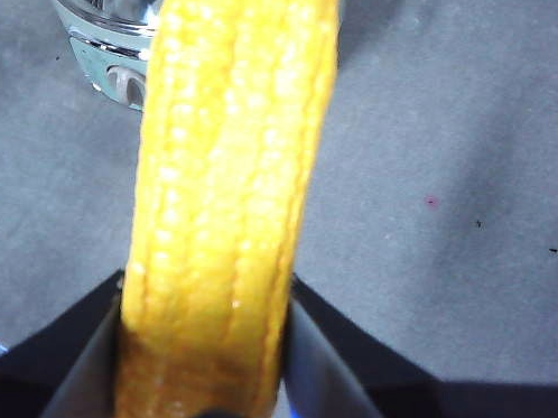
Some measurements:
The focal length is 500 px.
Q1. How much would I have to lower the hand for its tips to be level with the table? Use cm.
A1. 27.0 cm

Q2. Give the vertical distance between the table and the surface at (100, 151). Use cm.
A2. 0.0 cm

